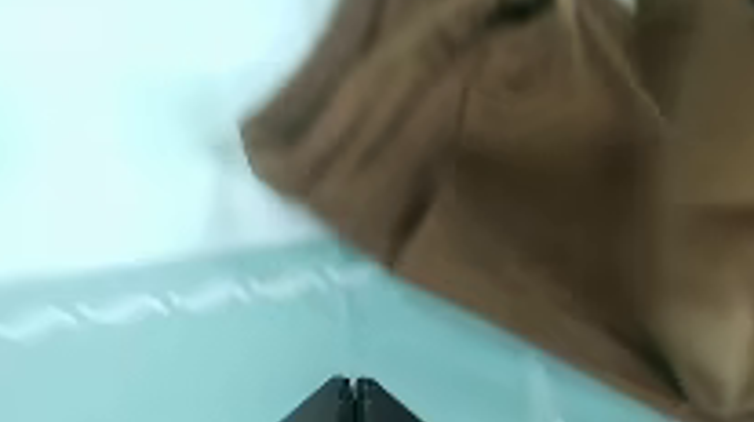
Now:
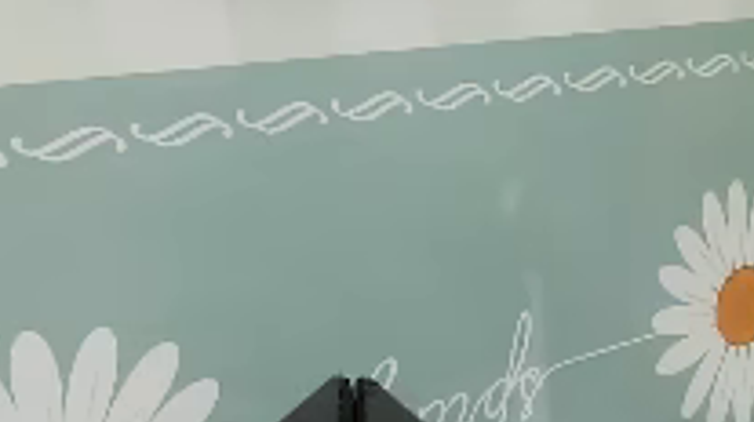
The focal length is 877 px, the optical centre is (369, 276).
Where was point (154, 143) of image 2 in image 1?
[265, 293]
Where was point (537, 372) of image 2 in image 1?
out of view
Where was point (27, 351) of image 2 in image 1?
out of view
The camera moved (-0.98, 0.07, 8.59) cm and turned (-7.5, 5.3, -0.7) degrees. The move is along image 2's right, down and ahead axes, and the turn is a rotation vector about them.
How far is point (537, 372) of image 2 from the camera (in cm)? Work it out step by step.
In image 1: out of view, so can't triangulate
Estimated depth ≈ 35.5 cm
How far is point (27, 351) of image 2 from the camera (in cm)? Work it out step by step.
In image 1: out of view, so can't triangulate
Estimated depth ≈ 26.0 cm
